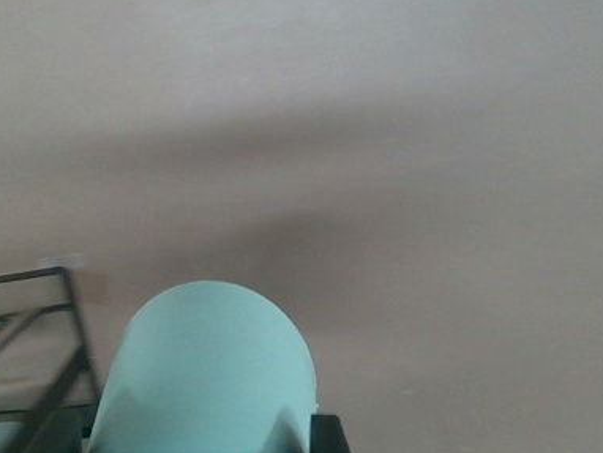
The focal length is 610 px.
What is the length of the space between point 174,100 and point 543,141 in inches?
9.35

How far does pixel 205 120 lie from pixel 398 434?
26.8 centimetres

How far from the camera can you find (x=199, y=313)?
0.606 feet

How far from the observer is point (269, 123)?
394 millimetres

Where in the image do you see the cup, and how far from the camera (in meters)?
[205,395], 0.146 meters

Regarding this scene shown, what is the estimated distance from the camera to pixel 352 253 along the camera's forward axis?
1.379ft

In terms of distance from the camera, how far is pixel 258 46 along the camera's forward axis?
0.38 meters

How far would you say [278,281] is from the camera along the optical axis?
0.42m

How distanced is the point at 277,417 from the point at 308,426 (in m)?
0.01

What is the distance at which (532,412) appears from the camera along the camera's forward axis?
0.46 m

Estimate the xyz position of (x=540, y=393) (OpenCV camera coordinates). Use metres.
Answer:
(0.170, 0.120, 0.455)

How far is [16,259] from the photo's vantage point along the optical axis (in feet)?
1.35

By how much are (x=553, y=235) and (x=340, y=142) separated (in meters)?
0.16

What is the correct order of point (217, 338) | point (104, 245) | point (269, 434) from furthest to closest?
point (104, 245), point (217, 338), point (269, 434)

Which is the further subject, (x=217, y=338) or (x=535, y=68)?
(x=535, y=68)

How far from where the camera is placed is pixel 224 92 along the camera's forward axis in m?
0.39

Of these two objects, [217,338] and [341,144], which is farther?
[341,144]

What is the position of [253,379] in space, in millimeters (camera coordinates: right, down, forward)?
(-13, 39, 156)
